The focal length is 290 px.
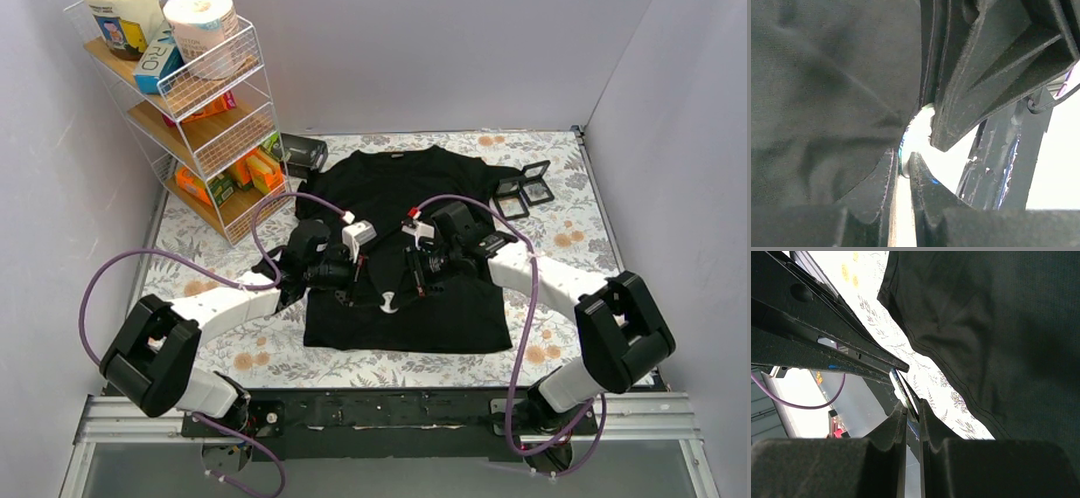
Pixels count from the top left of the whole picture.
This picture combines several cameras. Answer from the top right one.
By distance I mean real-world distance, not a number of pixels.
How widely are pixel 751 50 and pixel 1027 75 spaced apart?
0.18 meters

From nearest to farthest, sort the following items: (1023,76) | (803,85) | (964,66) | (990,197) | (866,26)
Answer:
(964,66), (1023,76), (803,85), (866,26), (990,197)

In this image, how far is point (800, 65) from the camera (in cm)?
21.7

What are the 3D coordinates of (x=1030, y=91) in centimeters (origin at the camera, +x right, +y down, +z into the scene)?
(5.7, -1.6, 14.3)

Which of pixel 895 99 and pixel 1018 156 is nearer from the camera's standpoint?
pixel 895 99

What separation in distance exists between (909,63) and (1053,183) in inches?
12.35

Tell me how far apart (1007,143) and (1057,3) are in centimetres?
28.9

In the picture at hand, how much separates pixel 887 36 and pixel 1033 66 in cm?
16.1

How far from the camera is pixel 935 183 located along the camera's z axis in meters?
0.10

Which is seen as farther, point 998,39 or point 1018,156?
point 1018,156

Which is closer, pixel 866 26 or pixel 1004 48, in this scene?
pixel 1004 48

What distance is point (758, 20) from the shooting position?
20.0 centimetres

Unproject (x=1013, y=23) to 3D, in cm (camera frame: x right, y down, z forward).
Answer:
(4.2, -4.3, 12.2)

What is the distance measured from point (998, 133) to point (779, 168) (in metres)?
0.26

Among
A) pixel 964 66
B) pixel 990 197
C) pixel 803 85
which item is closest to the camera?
pixel 964 66

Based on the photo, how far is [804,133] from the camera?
214 millimetres

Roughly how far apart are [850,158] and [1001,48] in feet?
0.51

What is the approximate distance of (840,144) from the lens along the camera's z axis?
0.23 m

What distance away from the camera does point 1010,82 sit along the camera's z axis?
147 mm

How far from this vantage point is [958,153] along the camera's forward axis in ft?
1.05

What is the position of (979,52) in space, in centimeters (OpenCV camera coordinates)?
(2.8, -3.1, 12.5)

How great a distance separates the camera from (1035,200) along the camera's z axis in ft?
1.35

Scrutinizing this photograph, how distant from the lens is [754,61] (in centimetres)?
19.7
